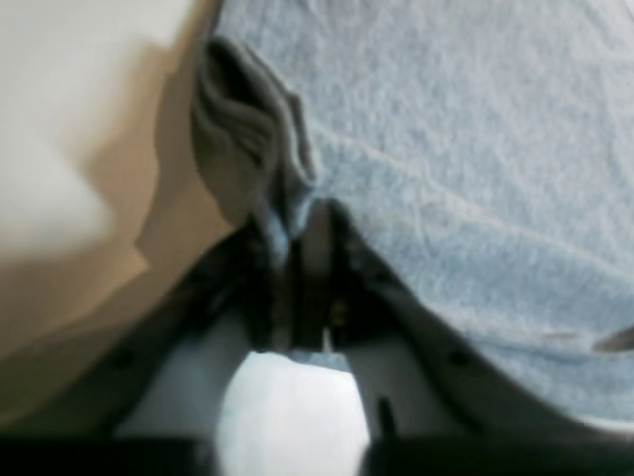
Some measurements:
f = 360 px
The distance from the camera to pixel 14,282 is 9.4 cm.
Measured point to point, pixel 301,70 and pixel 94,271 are 10.3 cm apart.
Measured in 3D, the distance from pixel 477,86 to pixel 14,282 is 20.9 cm.
